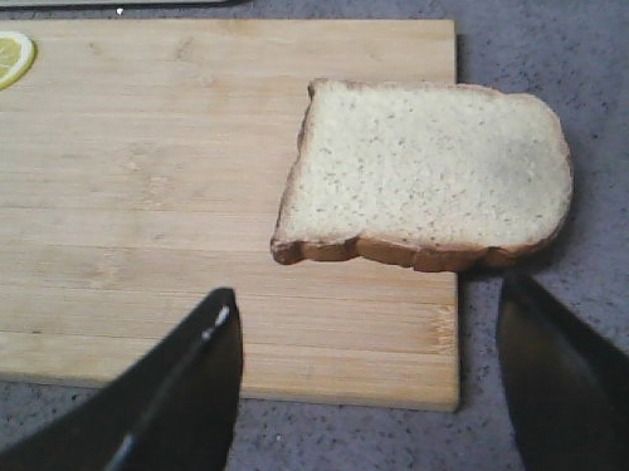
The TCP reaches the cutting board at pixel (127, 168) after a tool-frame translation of 5.3 inches to the left, 2.2 inches down and 8.8 inches forward.
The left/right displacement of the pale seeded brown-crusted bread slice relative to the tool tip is 1.2 inches to the right.
